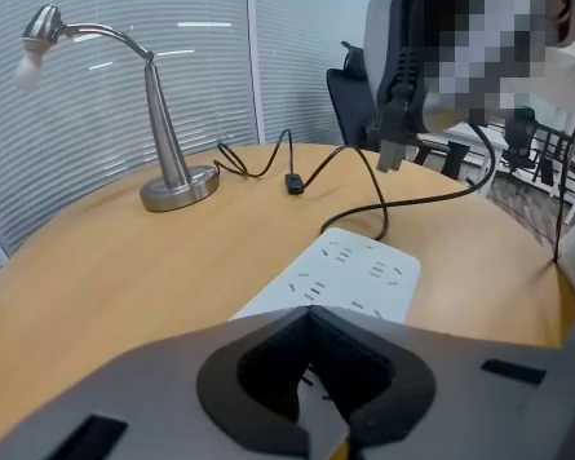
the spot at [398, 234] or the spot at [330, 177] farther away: the spot at [330, 177]
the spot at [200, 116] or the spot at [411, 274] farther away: the spot at [200, 116]
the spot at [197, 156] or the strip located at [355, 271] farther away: the spot at [197, 156]
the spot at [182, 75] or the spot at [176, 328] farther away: the spot at [182, 75]
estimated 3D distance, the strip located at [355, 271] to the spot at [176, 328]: 143 millimetres
